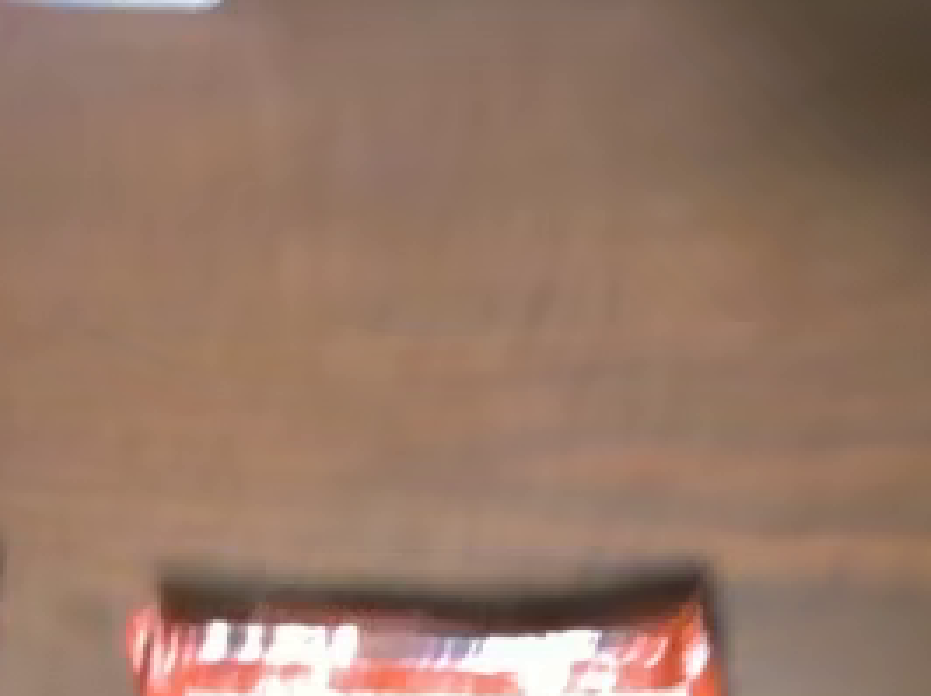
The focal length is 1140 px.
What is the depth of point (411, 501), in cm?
35.3
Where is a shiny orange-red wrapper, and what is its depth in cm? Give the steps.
Location: (285, 683)
Opposite edges: (142, 687), (719, 678)
Apparent size = √((719 − 142)² + (687 − 678)²) = 577 px
Physical size ≈ 17.3 cm
Distance from the camera = focal length × physical size ÷ apparent size = 1140 × 17.3 ÷ 577 = 34.2 cm
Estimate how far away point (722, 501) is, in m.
0.35
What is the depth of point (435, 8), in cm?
35.8
